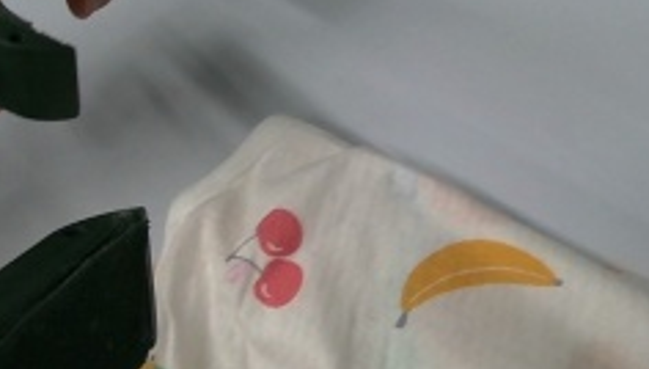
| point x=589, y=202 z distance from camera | 18 cm. |
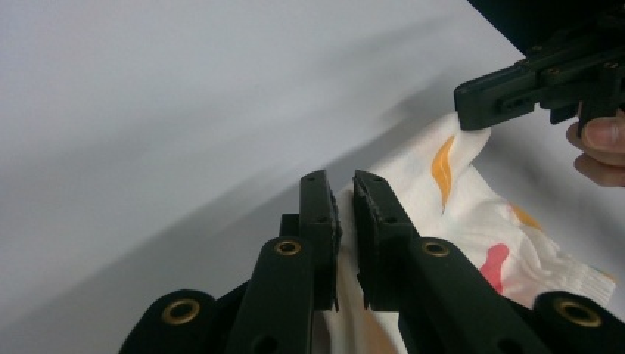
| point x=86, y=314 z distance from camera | 10 cm. |
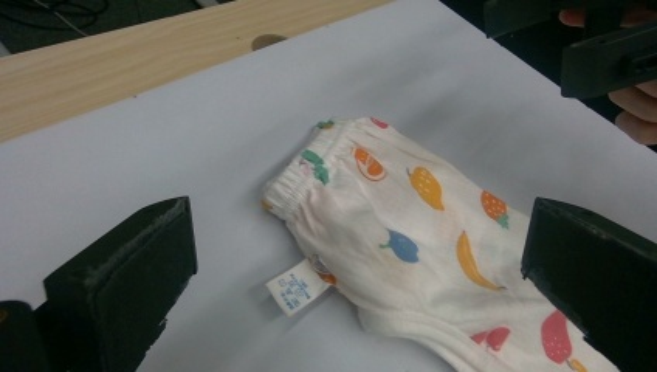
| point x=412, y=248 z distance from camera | 19 cm. |
